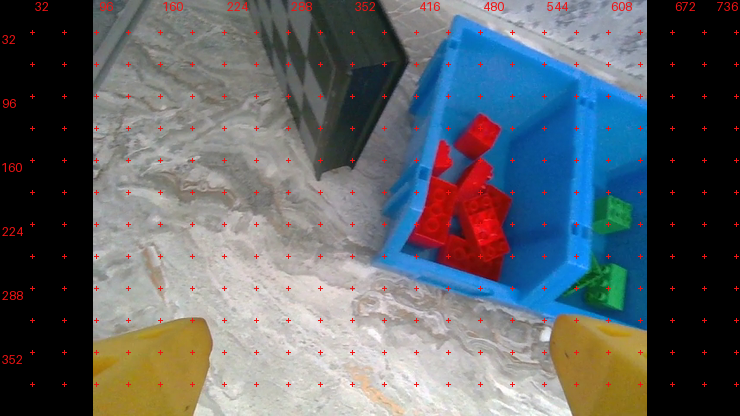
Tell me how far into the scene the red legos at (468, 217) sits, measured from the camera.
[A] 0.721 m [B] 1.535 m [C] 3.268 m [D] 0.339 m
D

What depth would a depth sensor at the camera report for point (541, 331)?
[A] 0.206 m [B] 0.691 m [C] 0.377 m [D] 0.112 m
C

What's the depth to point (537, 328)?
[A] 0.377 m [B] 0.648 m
A

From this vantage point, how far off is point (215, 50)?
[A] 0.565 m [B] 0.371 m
B

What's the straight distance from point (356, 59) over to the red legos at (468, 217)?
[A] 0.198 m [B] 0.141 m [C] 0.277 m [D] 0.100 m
A

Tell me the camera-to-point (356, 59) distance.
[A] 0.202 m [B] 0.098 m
A

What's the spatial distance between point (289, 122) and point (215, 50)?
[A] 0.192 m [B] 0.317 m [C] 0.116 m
C

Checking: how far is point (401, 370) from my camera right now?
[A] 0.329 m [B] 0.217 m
A

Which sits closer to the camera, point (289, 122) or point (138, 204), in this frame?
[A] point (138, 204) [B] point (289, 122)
A

